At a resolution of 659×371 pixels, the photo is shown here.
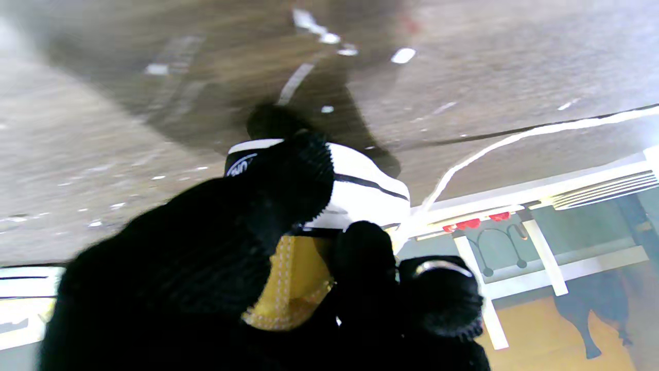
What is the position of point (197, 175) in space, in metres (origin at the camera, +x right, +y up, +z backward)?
(-0.067, 0.013, -0.155)

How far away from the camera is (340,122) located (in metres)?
0.13

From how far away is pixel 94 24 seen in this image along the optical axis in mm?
63

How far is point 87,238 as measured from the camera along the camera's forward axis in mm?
225

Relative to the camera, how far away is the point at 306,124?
0.418 ft

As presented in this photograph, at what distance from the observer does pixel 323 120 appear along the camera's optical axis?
0.13m

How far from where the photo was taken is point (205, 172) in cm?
15.4

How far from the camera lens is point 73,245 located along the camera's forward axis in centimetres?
23.3

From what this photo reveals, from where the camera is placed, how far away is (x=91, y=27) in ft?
0.21

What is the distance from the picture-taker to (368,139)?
0.16 meters
